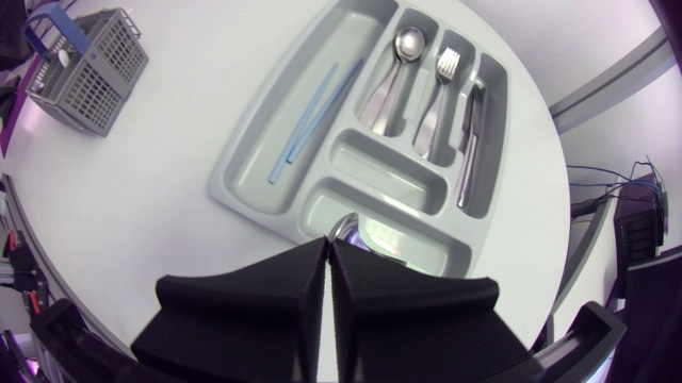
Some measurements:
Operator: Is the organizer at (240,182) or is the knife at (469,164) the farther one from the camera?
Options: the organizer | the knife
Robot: the knife
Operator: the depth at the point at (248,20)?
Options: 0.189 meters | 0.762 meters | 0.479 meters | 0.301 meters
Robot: 0.301 meters
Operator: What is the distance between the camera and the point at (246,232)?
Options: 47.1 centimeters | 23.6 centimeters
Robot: 23.6 centimeters
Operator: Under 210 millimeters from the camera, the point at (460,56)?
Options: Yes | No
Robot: No
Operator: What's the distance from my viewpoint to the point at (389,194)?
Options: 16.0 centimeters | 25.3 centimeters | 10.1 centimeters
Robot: 25.3 centimeters
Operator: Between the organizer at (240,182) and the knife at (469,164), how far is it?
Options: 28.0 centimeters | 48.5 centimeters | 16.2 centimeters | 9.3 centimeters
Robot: 28.0 centimeters
